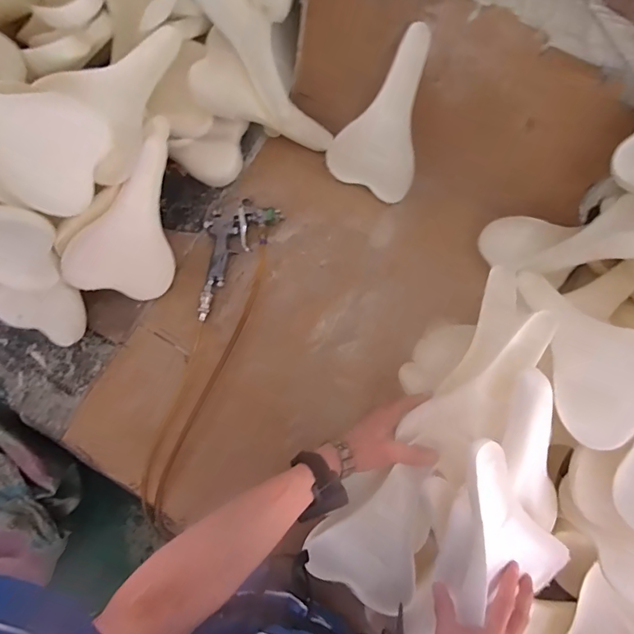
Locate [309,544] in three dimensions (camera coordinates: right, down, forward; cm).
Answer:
(-0.8, 31.3, 58.1)

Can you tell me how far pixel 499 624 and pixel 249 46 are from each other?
2.867 ft

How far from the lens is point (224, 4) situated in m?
0.65

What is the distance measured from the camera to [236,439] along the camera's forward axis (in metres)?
0.71

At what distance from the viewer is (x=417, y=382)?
2.017 feet

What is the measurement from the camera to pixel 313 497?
499mm

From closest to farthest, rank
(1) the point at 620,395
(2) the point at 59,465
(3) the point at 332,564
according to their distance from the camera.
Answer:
(1) the point at 620,395 < (3) the point at 332,564 < (2) the point at 59,465

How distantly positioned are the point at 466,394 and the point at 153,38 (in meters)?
0.71

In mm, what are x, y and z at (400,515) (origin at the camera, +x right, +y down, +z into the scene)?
(112, 262, 551)

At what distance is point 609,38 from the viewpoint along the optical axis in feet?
1.75

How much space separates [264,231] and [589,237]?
519 millimetres

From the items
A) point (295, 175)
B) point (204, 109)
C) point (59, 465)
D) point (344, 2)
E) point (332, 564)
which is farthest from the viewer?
point (59, 465)

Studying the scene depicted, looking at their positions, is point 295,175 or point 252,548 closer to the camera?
point 252,548

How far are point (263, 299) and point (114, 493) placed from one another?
996 millimetres

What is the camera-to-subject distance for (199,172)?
768 mm

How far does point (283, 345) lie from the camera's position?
28.72 inches

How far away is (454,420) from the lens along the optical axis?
1.765 feet

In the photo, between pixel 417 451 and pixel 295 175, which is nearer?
pixel 417 451

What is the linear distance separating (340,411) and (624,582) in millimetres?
429

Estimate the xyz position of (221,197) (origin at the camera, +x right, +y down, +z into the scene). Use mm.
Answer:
(-176, -223, 800)

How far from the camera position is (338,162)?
732 millimetres

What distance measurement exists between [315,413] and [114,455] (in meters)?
0.34

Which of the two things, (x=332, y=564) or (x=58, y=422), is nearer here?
(x=332, y=564)
